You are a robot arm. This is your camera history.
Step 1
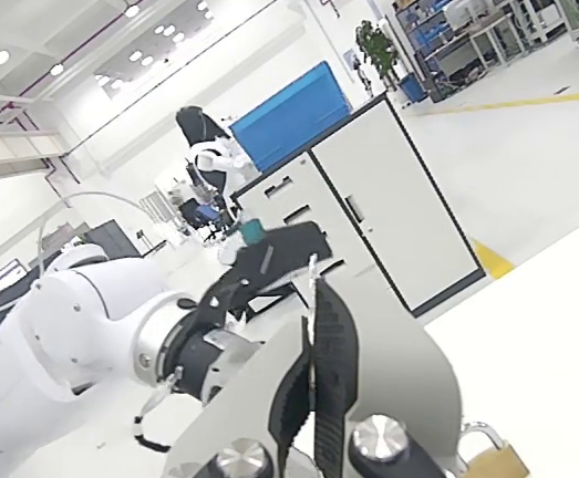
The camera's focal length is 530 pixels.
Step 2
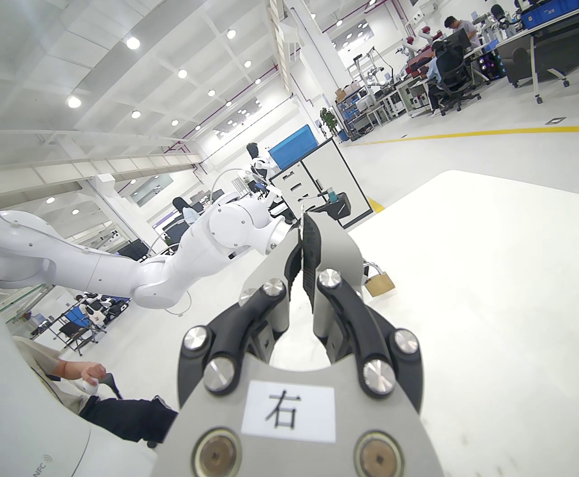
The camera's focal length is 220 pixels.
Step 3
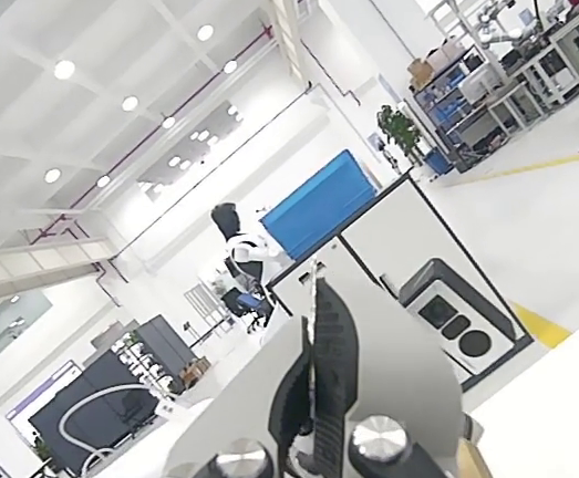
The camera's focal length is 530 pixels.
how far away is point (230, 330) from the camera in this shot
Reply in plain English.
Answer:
It's roughly 6.94 meters from the lens.
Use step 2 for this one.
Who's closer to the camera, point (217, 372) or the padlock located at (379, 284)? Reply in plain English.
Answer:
Going with point (217, 372).
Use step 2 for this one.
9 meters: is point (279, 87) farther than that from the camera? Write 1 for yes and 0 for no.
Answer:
0
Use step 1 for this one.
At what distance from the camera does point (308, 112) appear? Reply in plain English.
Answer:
Maybe 2.20 meters.
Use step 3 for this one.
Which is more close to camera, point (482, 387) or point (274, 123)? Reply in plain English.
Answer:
The nearer one is point (482, 387).
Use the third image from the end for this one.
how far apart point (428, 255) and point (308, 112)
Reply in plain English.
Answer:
Best guess: 0.77 meters.
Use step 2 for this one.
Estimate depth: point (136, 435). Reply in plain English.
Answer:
About 0.88 meters from the camera.
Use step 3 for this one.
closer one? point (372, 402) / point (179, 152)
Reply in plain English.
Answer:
The nearer one is point (372, 402).
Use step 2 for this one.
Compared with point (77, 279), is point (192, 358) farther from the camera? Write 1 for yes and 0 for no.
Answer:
0
